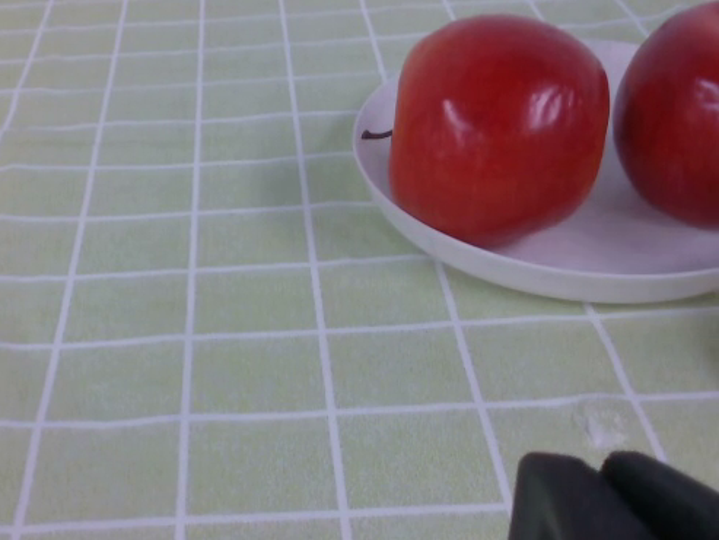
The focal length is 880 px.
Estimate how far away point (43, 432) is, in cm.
29.1
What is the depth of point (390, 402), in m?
0.292
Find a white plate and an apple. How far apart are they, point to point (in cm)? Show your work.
White plate: pixel (620, 251), depth ≈ 34.0 cm
Apple: pixel (665, 113), depth ≈ 31.6 cm
Difference in the image plane ≈ 4.7 cm
Depth difference = 34.0 - 31.6 = 2.4 cm
Straight-line distance = √(difference in the image plane² + depth difference²) = √(4.7² + 2.4²) = 5.3 cm
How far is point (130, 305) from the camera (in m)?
0.336
